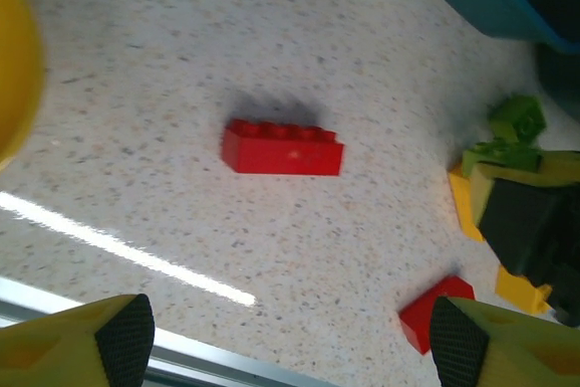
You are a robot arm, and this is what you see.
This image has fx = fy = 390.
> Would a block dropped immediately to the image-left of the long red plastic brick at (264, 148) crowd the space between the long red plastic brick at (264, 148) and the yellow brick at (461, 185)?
no
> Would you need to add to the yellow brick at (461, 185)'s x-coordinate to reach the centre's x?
no
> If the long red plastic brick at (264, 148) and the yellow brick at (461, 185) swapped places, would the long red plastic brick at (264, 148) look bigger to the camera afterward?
no
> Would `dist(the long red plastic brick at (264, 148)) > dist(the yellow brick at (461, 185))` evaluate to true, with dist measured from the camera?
no
